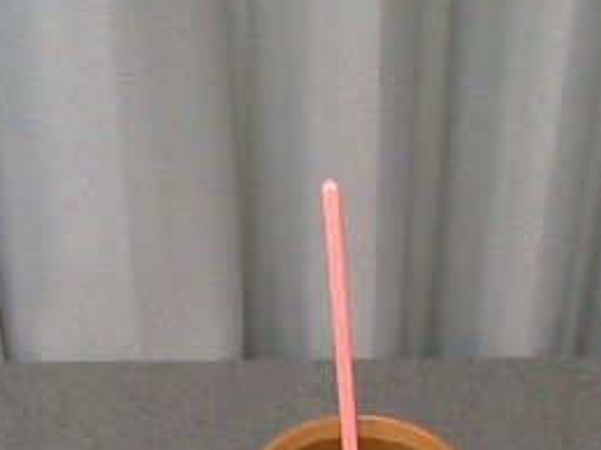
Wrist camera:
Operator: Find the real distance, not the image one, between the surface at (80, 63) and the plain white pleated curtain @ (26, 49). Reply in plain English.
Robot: The plain white pleated curtain @ (26, 49) lies at a distance from the surface at (80, 63) of about 0.038 meters.
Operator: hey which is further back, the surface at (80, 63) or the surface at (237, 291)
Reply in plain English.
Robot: When the surface at (80, 63) and the surface at (237, 291) are compared by camera distance, the farther is the surface at (237, 291).
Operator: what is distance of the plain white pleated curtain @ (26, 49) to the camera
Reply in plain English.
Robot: The camera is separated from the plain white pleated curtain @ (26, 49) by 0.582 meters.
